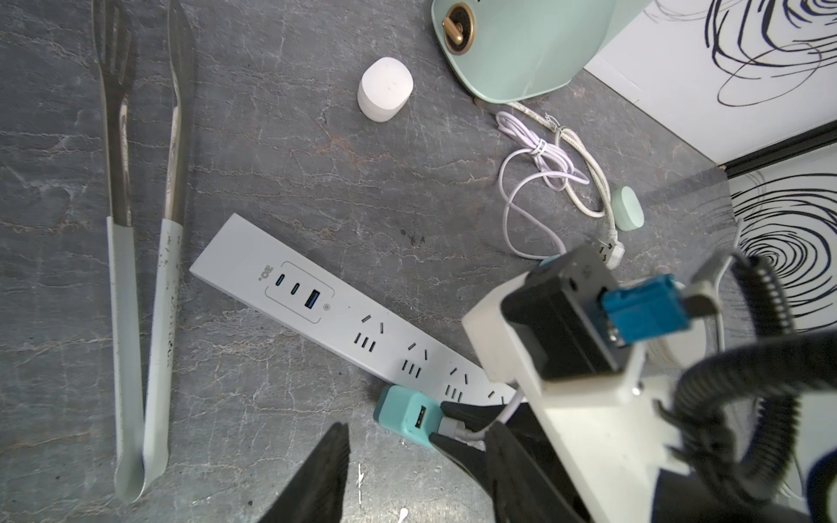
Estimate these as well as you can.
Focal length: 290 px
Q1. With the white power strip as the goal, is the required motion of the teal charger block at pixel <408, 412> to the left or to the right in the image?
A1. left

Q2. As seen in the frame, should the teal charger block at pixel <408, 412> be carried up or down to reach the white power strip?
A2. up

